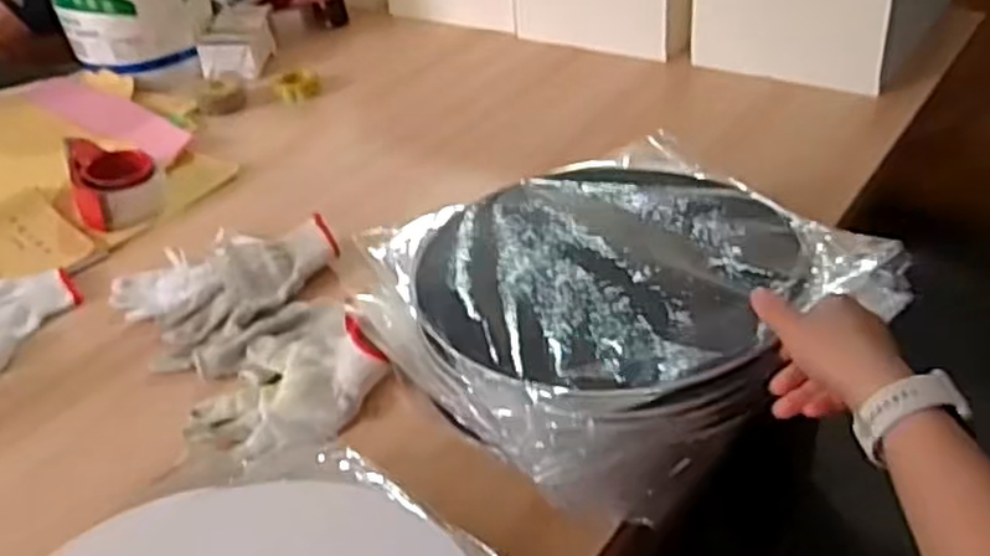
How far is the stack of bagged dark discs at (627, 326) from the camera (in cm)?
71.6
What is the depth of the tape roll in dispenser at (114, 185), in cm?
104.7
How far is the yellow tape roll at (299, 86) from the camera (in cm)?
130.1
